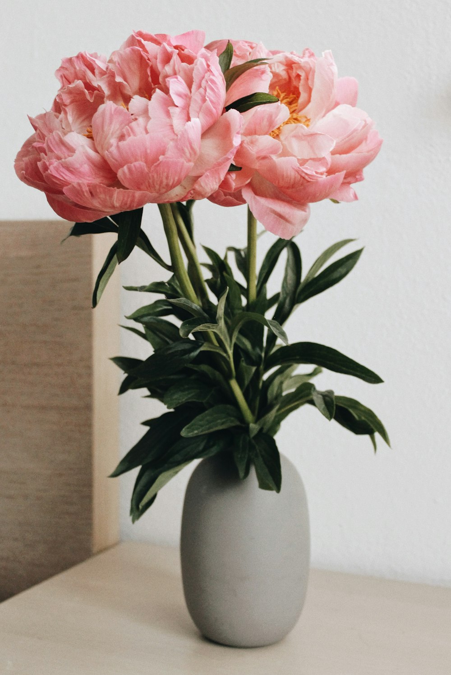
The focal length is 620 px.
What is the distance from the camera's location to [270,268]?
0.58 meters

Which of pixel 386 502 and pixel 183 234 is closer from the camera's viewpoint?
pixel 183 234

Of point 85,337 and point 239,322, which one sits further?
point 85,337

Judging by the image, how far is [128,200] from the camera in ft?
1.26

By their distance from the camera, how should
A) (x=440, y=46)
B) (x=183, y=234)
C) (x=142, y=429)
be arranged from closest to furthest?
(x=183, y=234) → (x=440, y=46) → (x=142, y=429)

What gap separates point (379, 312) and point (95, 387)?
0.37 m

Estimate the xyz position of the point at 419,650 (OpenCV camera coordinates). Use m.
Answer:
(0.17, 0.28, 0.56)

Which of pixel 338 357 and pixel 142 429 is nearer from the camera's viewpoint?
pixel 338 357

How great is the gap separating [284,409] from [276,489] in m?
0.09

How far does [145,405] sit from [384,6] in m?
0.58

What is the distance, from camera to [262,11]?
779 mm

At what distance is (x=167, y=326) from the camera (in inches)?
22.4

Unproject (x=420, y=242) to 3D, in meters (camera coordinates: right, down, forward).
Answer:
(0.23, -0.11, 0.73)

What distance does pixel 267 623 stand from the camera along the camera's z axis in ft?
1.77

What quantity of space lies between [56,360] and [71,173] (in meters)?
0.49

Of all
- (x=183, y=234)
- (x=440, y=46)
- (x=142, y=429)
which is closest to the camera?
(x=183, y=234)

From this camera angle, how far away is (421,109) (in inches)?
28.4

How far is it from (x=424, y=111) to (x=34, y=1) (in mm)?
576

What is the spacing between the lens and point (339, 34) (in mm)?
747

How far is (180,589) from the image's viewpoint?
0.70 metres

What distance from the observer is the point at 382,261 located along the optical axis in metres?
0.74

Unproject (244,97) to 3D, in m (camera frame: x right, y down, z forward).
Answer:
(0.01, -0.16, 0.43)

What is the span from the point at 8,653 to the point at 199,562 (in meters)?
0.19
